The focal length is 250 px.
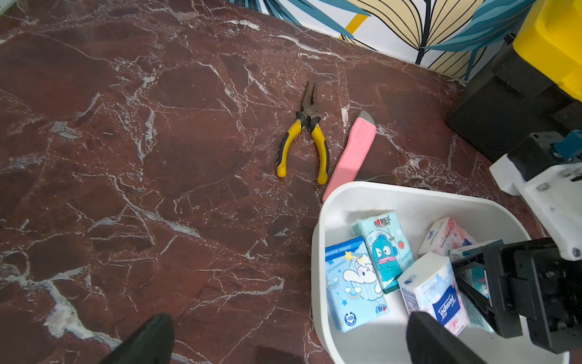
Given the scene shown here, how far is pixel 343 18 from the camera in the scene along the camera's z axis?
17.60 inches

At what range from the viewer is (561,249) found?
17.2cm

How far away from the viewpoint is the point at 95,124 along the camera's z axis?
283 mm

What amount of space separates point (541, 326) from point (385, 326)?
12.4cm

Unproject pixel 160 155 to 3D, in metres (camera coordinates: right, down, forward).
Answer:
(-0.150, -0.029, 0.285)

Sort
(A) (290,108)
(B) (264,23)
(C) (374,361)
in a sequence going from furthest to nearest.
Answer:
1. (B) (264,23)
2. (A) (290,108)
3. (C) (374,361)

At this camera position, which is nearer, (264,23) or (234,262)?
(234,262)

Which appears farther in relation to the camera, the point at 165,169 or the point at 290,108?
the point at 290,108

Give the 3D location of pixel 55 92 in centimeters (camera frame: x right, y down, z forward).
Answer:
(-27.3, -9.7, 28.7)

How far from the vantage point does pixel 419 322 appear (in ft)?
0.290

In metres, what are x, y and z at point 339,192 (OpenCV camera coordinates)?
(0.048, 0.010, 0.244)

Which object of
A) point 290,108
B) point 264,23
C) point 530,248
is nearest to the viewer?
point 530,248

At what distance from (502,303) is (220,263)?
24.7cm

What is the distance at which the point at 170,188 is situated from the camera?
272mm

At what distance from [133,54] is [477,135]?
516 mm

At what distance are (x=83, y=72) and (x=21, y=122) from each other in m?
0.085

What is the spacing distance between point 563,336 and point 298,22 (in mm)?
506

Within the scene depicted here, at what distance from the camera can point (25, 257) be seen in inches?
8.65

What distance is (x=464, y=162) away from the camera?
0.391 meters

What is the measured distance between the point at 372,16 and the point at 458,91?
206 millimetres

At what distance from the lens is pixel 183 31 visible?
0.368m

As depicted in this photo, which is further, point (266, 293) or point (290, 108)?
point (290, 108)

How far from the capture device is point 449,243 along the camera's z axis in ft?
0.937
